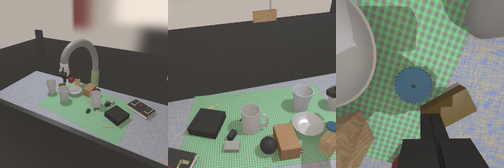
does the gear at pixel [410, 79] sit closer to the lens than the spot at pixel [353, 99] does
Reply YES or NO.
NO
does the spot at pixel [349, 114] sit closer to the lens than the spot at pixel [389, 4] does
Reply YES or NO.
NO
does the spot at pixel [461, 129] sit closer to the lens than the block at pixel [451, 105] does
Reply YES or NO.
NO
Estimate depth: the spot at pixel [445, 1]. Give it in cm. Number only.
13.6
